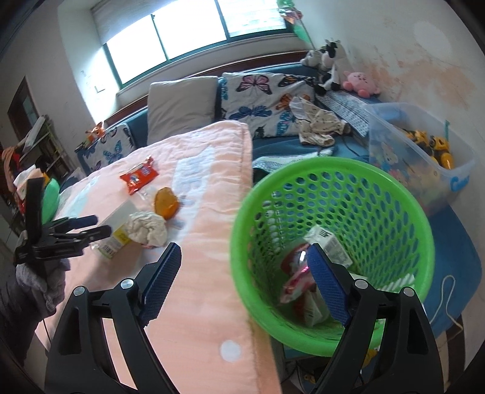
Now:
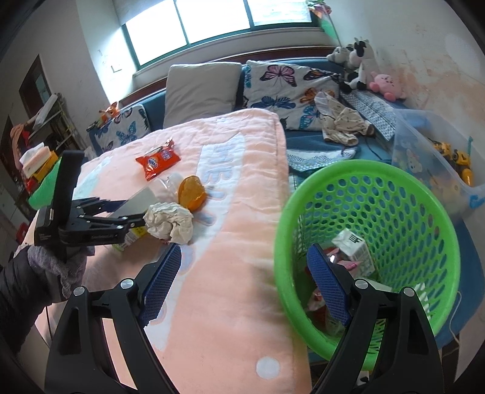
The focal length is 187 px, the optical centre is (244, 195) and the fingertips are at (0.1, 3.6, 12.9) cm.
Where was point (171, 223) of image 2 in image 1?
[148, 228]
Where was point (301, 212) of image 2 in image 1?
[257, 210]
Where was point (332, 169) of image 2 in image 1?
[288, 168]
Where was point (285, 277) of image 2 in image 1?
[240, 268]
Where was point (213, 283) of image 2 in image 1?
[183, 277]
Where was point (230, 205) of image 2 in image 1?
[198, 210]
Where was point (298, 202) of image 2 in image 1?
[253, 201]
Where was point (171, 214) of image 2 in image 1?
[147, 220]
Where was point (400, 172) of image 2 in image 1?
[361, 164]
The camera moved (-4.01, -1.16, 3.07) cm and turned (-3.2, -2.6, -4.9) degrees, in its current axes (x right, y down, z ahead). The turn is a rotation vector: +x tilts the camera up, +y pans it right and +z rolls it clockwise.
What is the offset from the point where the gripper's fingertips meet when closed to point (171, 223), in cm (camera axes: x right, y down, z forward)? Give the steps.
Match in image 1: (148, 228)
Lens distortion: too large to triangulate
Depth by eye ~ 21.0 cm
Right of the camera ~ -8.6 cm
Down from the camera ~ 3.4 cm
From the fingertips = (right, down, depth) - fingertips = (-8.6, 3.4, 21.0) - (0.1, 3.6, 12.9) = (-8.7, -0.2, 8.1) cm
Would closing now pinch that exact spot? no
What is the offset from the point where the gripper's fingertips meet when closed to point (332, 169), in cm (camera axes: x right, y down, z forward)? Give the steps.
Match in image 1: (288, 168)
Lens distortion: too large to triangulate
Depth by eye ~ 23.2 cm
Right of the camera ~ 12.1 cm
Down from the camera ~ -3.5 cm
From the fingertips = (right, down, depth) - fingertips = (12.1, -3.5, 23.2) - (0.1, 3.6, 12.9) = (12.0, -7.1, 10.3) cm
Would closing now pinch that exact spot? no
